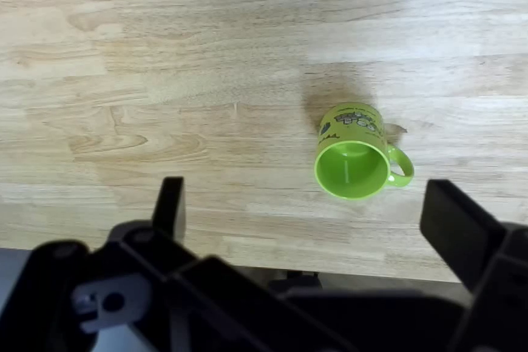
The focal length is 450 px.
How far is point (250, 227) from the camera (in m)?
0.737
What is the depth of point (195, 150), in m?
0.677
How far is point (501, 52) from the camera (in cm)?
50.1
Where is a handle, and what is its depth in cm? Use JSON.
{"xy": [400, 180], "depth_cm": 53.2}
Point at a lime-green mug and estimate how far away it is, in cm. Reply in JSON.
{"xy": [357, 155], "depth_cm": 59.9}
